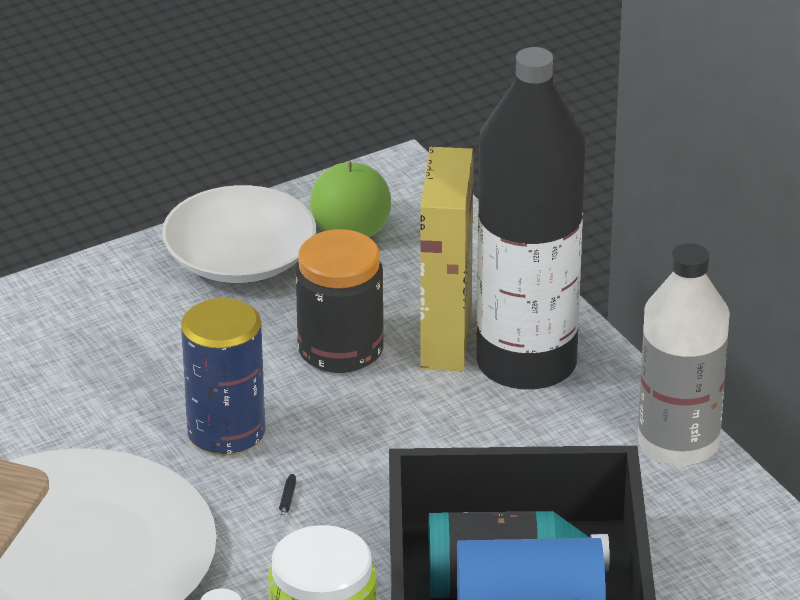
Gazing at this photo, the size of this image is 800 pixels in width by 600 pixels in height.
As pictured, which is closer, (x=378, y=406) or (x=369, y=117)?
(x=378, y=406)

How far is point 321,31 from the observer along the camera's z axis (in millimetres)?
4513

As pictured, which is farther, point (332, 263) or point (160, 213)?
point (160, 213)

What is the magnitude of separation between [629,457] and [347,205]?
447mm

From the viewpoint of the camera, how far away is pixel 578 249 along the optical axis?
2625mm

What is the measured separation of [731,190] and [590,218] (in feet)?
3.79

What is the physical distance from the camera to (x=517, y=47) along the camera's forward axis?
4476 millimetres

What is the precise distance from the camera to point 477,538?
2.43 m

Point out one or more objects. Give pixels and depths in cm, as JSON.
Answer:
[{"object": "can", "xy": [223, 376], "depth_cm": 255.8}, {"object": "bottle", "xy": [683, 363], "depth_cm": 253.6}]

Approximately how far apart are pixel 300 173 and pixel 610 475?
1768 millimetres

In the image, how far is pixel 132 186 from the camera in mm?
4202

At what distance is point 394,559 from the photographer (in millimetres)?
2396

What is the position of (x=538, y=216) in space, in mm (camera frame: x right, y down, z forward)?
(114, -69, 2572)

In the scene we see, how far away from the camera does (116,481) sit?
2.57m

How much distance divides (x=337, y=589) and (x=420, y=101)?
209.6 centimetres

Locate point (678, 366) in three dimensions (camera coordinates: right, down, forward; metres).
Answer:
(0.227, 0.054, 2.539)

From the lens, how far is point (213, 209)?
2.87 meters

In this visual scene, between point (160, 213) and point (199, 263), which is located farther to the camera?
point (160, 213)
